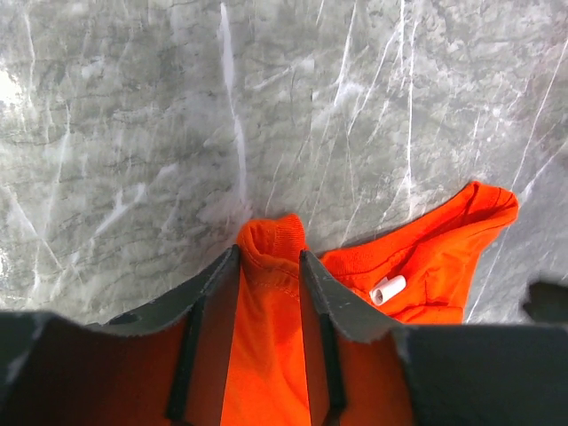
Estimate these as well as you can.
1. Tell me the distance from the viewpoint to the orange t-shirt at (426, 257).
9.0 inches
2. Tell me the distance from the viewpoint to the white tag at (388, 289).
8.4 inches
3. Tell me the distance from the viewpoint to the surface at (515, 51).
9.1 inches
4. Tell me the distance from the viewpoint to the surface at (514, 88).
9.6 inches
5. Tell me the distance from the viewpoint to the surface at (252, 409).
7.8 inches
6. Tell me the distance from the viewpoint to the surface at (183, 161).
5.8 inches
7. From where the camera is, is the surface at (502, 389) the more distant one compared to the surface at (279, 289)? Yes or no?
no
